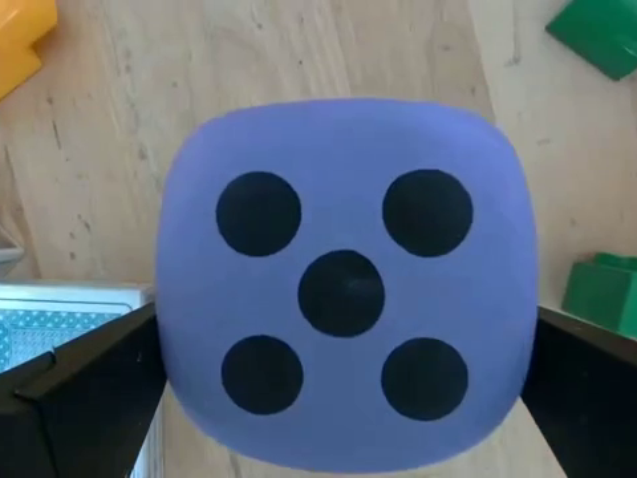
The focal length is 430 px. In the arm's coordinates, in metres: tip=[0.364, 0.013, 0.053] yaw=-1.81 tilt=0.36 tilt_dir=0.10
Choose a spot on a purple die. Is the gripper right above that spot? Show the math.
Purple die: at (348, 263)
Going straight down, the gripper lands at: (333, 314)
Error right in the picture ≈ 0.003 m
Error up in the picture ≈ 0.015 m
Picture right, in the arm's axes = (cos(yaw), sin(yaw)) = (cos(-1.81), sin(-1.81)) = (-0.237, -0.972)
Picture up, in the arm's axes = (-sin(yaw), cos(yaw)) = (0.972, -0.237)
Move = error right * picture right + error up * picture up = 0.003 * (-0.237, -0.972) + 0.015 * (0.972, -0.237) = (0.014, -0.006) m
Target = tip + move = (0.364, 0.013) + (0.014, -0.006) = (0.378, 0.007) m
Distance to move = sqrt(0.014^2 + (-0.006)^2) = 0.015 m
Lined up (within 0.02 m)? 0.015 < 0.02, so yes
